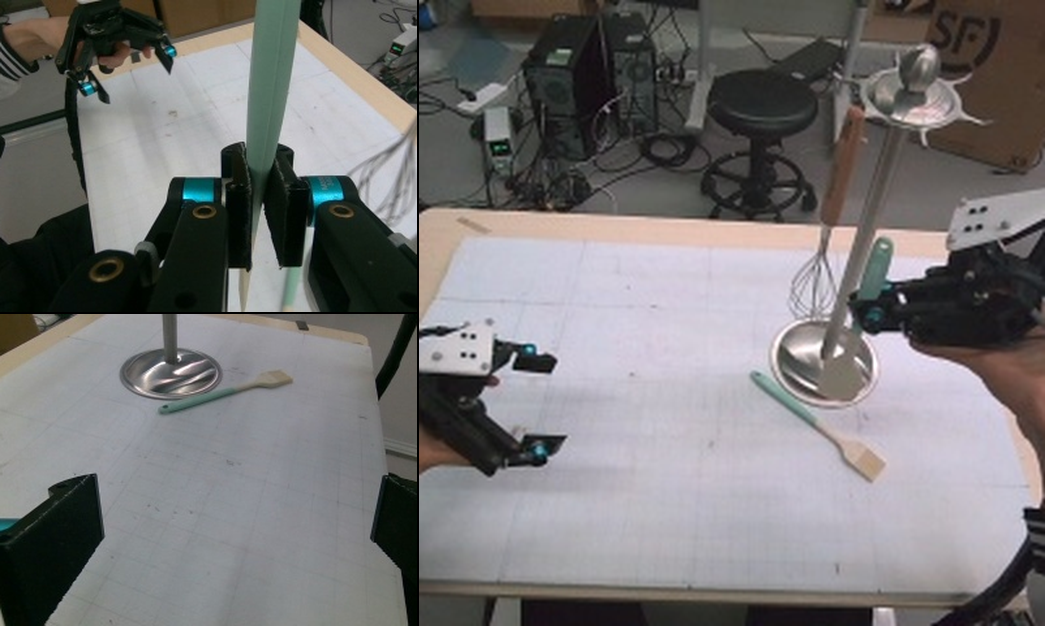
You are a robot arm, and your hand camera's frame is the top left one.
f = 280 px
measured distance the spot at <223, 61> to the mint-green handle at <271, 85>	585 mm
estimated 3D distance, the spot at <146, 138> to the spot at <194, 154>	95 mm
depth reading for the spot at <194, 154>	470 mm
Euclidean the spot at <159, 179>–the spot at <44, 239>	263 mm
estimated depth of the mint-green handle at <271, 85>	73 mm
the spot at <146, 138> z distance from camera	502 mm
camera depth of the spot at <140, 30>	377 mm
